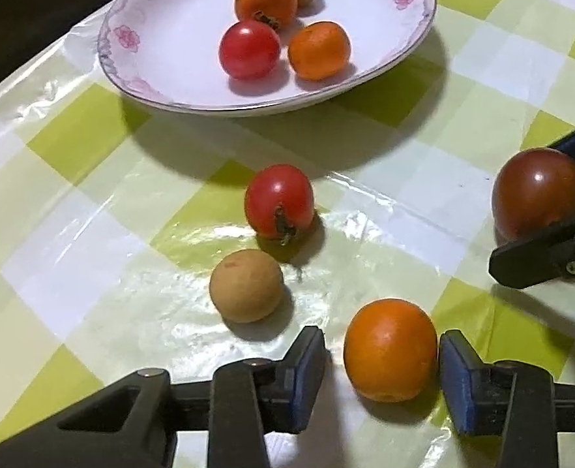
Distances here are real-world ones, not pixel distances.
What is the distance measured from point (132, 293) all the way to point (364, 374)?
0.102m

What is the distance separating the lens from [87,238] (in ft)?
0.673

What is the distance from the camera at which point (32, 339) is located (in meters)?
0.180

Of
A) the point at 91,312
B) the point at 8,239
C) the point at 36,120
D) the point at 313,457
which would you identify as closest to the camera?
the point at 313,457

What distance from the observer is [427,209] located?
19.5 centimetres

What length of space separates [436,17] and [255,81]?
4.79 inches

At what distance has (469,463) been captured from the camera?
0.456 ft

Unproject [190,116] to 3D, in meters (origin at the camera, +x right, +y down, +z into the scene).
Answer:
(-0.051, -0.059, 0.240)

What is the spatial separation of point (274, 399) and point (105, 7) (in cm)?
29.5

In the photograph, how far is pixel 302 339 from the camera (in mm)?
135

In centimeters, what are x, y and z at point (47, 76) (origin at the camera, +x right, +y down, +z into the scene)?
(-15.3, -9.4, 26.3)

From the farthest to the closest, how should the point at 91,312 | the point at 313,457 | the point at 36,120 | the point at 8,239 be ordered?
the point at 36,120
the point at 8,239
the point at 91,312
the point at 313,457

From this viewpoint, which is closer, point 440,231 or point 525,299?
point 525,299

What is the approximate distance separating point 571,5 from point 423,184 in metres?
0.196

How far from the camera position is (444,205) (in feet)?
0.639

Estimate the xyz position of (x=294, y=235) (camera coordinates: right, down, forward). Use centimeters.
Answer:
(0.3, 0.0, 18.1)

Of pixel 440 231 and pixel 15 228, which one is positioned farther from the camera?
pixel 15 228

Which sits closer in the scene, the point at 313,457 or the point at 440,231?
the point at 313,457

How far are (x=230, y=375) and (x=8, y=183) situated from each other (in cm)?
19.6

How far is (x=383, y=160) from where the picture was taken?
211 mm

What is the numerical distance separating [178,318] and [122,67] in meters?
0.130

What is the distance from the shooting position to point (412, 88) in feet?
0.768

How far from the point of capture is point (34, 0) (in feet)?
0.859
